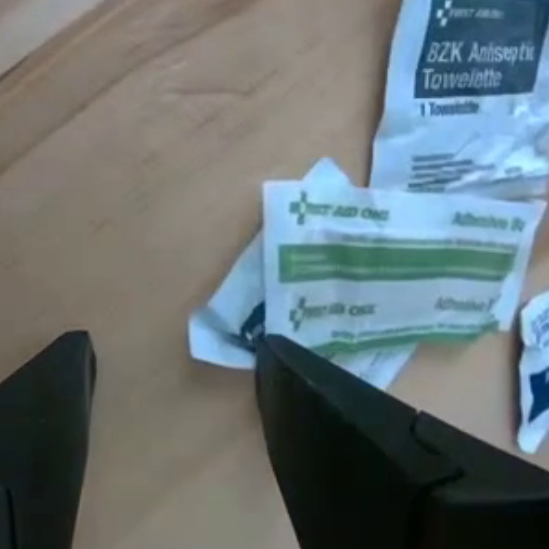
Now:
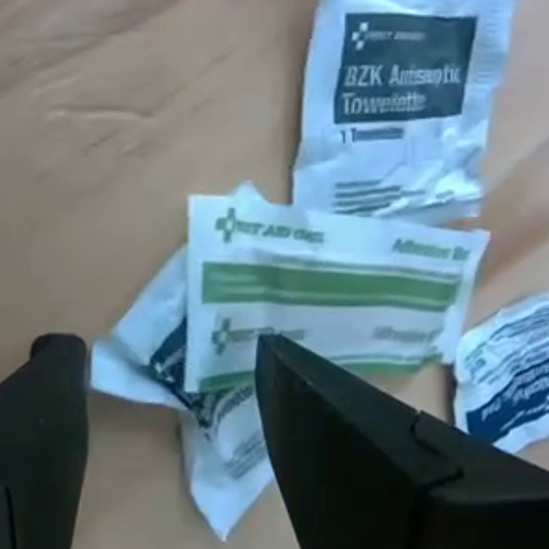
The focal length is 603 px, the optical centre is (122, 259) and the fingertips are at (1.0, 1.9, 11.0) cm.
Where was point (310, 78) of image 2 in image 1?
[395, 56]
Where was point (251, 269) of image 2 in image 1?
[322, 249]
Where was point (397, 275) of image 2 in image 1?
[458, 248]
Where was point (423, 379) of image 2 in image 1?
[482, 346]
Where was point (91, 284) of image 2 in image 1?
[189, 258]
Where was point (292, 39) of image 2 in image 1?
[381, 18]
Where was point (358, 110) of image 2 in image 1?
[438, 85]
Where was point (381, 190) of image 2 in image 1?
[454, 163]
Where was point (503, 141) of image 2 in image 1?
out of view
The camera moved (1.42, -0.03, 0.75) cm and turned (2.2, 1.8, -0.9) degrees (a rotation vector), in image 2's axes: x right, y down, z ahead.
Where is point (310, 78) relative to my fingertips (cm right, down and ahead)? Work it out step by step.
Same point in image 1: (395, 56)
Lens distortion: small
With the camera's turn undone = (395, 56) rotated by (-2.2, -1.8, 0.9) degrees = (372, 88)
Disparity in x = 372 - 310 = 62 px
Pixels from centre = 372 - 122 = 250 px
Depth = (focal length * move right - pixels from centre * move ahead) / disparity = (603 * 1.42 - 250 * 0.75) / 62 = (856.26 - 187.5) / 62 = 668.76 / 62 = 10.8 cm
Right of the camera = (x - centre x) * depth / focal length = (310 - 122) * 10.8 / 603 = 3.4 cm
Down from the camera = (y - centre y) * depth / focal length = (78 - 259) * 10.8 / 603 = -3.2 cm
From the fingertips = (right, down, depth) - fingertips = (3.4, -3.2, 10.8) - (1.0, 1.9, 11.0) = (2.4, -5.1, -0.2) cm
Between the fingers? no
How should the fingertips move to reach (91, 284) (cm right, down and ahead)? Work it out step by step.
Same point in image 1: (189, 258)
Lens distortion: small
With the camera's turn undone = (189, 258) rotated by (-2.2, -1.8, 0.9) degrees = (170, 282)
Disparity in x = 170 - 91 = 79 px
Pixels from centre = 170 - 122 = 48 px
Depth = (focal length * move right - pixels from centre * move ahead) / disparity = (603 * 1.42 - 48 * 0.75) / 79 = (856.26 - 36) / 79 = 820.26 / 79 = 10.4 cm
Right of the camera = (x - centre x) * depth / focal length = (91 - 122) * 10.4 / 603 = -0.5 cm
Down from the camera = (y - centre y) * depth / focal length = (284 - 259) * 10.4 / 603 = 0.4 cm
From the fingertips = (right, down, depth) - fingertips = (-0.5, 0.4, 10.4) - (1.0, 1.9, 11.0) = (-1.5, -1.5, -0.6) cm
Between the fingers? maybe
